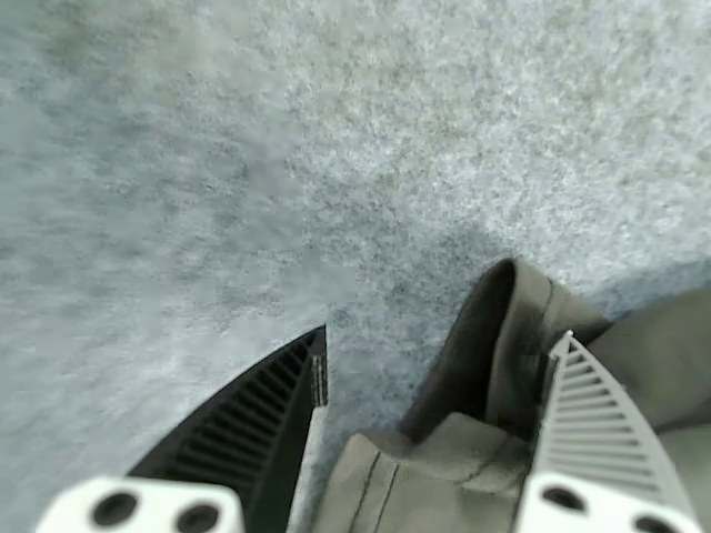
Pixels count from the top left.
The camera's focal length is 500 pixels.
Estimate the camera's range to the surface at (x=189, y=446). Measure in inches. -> 3.4
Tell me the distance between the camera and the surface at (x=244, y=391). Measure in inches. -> 4.0
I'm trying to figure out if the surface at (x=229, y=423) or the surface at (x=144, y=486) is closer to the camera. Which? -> surface at (x=144, y=486)
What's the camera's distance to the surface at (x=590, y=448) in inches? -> 3.4
